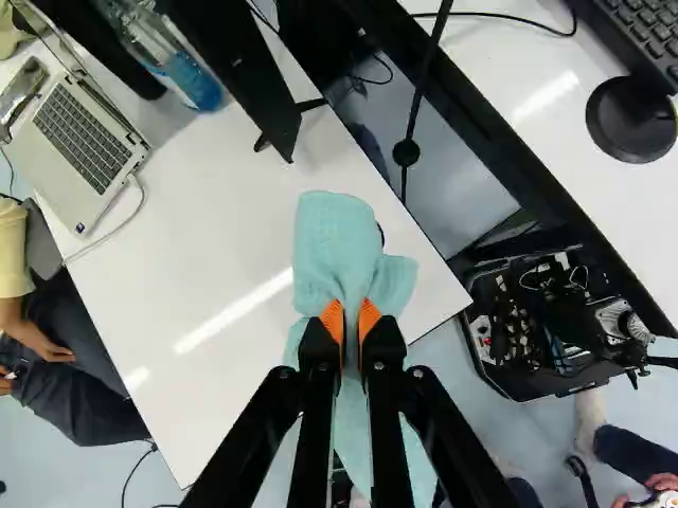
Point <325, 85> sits 1256 millimeters from the camera.
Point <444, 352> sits 1142 millimeters from the camera.
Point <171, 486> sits 1258 millimeters from the camera.
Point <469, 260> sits 1119 millimeters from the camera.
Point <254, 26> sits 241 millimeters from the camera.
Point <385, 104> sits 1230 millimeters from the camera.
